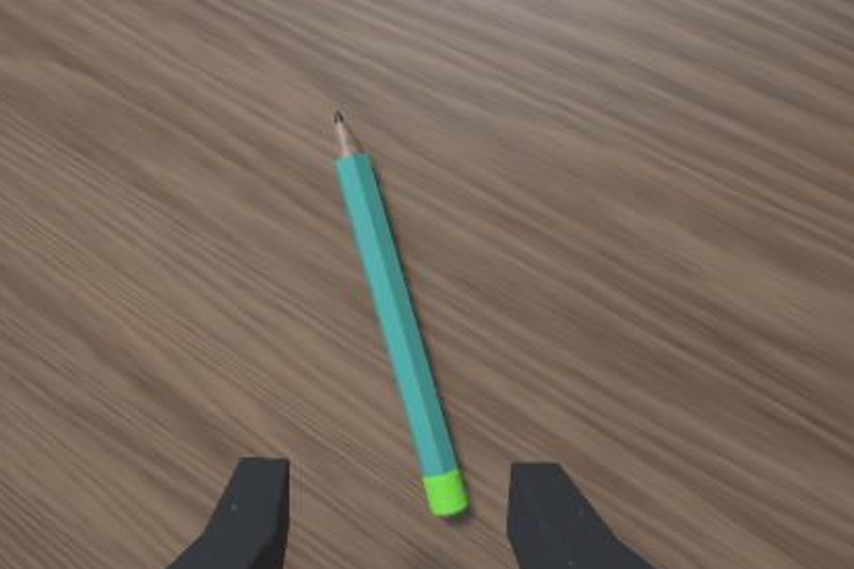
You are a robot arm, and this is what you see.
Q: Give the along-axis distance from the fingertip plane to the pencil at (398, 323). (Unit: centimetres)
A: Approx. 5.3 centimetres.
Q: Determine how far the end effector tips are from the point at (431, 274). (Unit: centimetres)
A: 6.7 centimetres in a straight line.
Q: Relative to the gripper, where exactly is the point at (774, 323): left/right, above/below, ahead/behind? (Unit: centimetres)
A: 8.1 centimetres right, 2.3 centimetres up and 3.1 centimetres forward in the gripper frame.
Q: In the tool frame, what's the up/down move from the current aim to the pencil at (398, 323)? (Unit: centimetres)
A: Estimate: 1.7 centimetres up.
